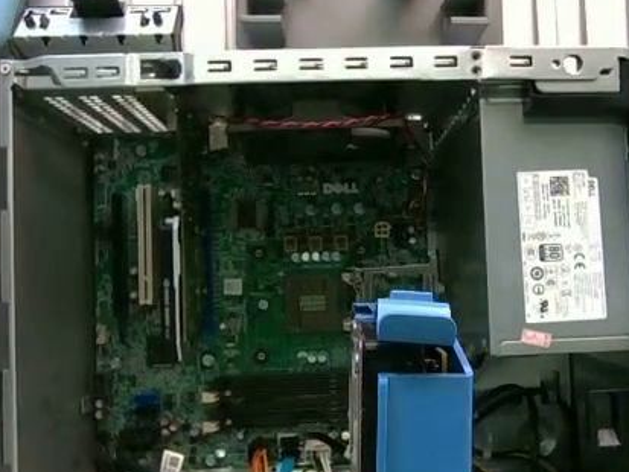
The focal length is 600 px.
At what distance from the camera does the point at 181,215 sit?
37.9 cm

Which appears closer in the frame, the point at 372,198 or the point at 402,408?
the point at 402,408

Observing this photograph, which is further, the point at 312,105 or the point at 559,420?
the point at 559,420

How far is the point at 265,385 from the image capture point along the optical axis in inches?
17.09

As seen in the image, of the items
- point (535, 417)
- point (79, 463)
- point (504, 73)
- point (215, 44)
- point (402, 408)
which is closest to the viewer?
point (402, 408)

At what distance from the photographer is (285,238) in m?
0.439

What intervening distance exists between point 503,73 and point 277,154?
146 millimetres

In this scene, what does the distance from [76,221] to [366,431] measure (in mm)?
352

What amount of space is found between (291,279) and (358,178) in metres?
0.089

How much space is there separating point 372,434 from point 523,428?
356 millimetres

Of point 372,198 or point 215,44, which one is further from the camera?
point 215,44

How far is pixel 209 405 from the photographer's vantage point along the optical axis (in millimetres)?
433

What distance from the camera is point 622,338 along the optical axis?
0.963 feet

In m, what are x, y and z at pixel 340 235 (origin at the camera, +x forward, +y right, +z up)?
(0.443, 0.020, 0.000)

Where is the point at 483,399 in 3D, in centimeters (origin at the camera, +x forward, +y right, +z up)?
(41.6, 12.0, -11.6)

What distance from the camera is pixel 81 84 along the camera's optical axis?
0.980ft

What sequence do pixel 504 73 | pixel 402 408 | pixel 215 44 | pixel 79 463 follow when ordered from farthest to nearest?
pixel 215 44
pixel 79 463
pixel 504 73
pixel 402 408

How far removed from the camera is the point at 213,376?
43.9 centimetres

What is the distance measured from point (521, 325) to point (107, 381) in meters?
0.292

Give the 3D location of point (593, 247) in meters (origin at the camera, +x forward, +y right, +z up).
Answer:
(0.298, 0.143, -0.006)

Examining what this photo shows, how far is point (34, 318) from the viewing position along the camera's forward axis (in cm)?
36.4

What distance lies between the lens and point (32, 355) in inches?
14.17

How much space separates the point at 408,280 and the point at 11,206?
0.257 meters
